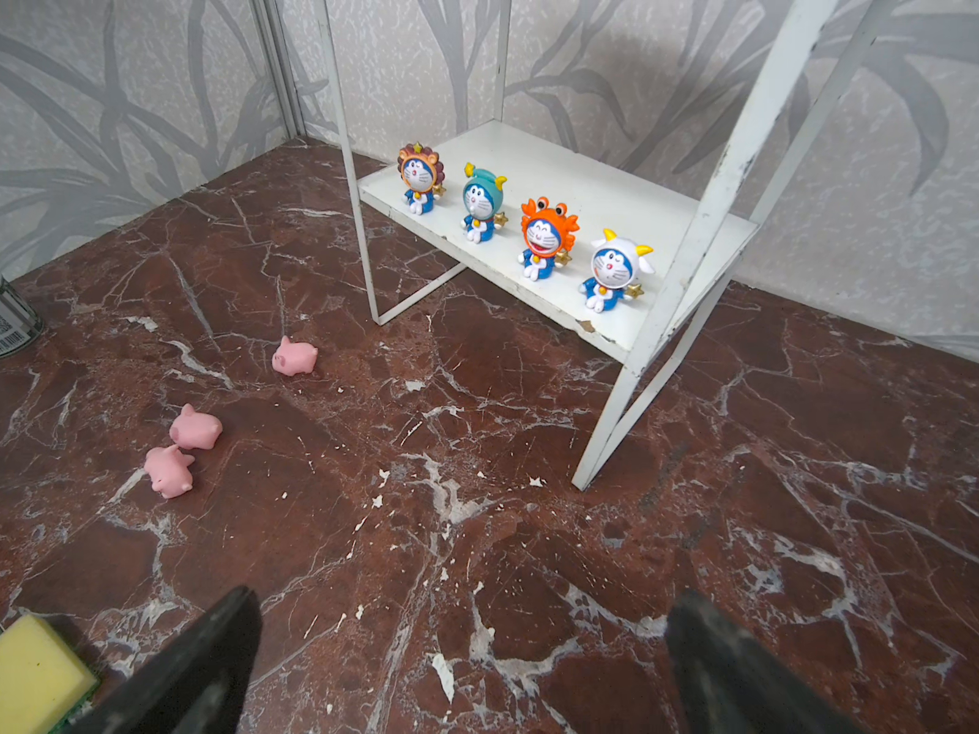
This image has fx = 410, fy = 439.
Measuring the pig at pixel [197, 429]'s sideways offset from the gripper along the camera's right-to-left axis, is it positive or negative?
positive

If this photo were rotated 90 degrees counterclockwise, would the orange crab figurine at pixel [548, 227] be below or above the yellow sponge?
above

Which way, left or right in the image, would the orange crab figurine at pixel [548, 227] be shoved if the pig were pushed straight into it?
right

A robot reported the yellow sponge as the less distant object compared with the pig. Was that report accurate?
yes

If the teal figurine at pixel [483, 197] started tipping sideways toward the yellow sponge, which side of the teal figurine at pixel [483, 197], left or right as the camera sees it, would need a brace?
left

